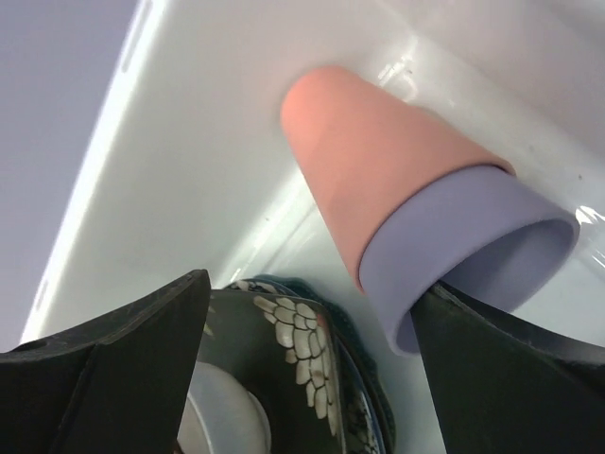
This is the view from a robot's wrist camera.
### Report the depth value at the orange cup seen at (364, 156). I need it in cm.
approximately 15.7 centimeters

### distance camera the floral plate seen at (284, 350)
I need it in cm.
approximately 24.3 centimeters

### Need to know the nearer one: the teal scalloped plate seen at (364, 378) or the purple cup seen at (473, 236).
the purple cup

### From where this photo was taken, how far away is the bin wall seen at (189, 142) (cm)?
approximately 22.5 centimeters

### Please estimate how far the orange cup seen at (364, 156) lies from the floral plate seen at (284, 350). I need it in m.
approximately 0.144 meters

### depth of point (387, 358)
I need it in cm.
approximately 25.3 centimeters

